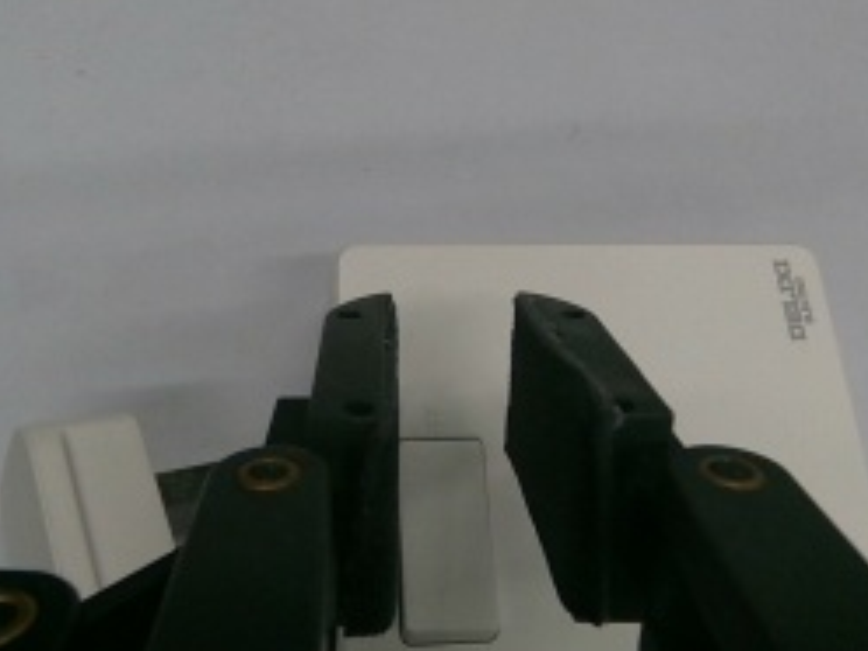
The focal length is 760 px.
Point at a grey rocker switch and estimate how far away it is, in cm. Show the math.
Pixel: (442, 540)
Opposite edges: (449, 439), (449, 642)
Size in the image = 642 - 439 = 203 px
Actual size ≈ 2.9 cm
Depth = focal length · actual size / size in the image = 760 · 2.9 / 203 = 10.9 cm
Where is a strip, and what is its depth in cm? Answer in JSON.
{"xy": [712, 337], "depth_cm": 12.6}
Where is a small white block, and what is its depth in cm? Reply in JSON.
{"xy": [89, 474], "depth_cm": 10.2}
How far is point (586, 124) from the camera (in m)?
0.167
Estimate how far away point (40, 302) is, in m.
0.146
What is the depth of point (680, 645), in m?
0.070
